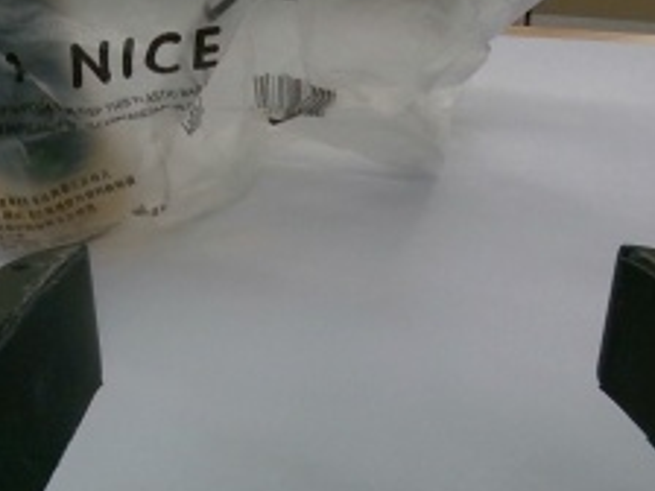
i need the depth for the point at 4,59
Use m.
Somewhere near 0.205 m.
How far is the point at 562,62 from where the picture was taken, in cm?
I'd say 35.8 cm.
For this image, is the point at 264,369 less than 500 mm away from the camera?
Yes.
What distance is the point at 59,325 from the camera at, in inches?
It's about 3.4 in away.
